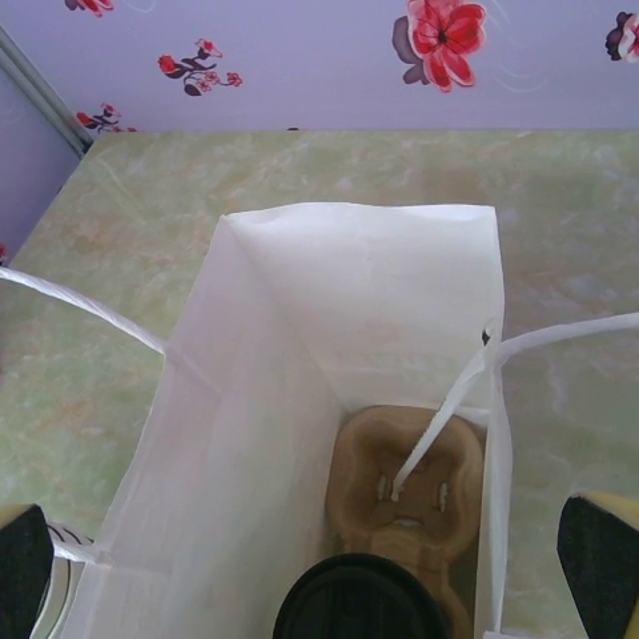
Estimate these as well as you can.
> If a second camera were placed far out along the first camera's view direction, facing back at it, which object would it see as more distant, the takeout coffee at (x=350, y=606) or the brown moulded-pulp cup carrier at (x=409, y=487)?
the takeout coffee
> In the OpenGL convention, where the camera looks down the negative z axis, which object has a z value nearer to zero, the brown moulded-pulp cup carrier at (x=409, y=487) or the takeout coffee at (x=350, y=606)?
the takeout coffee
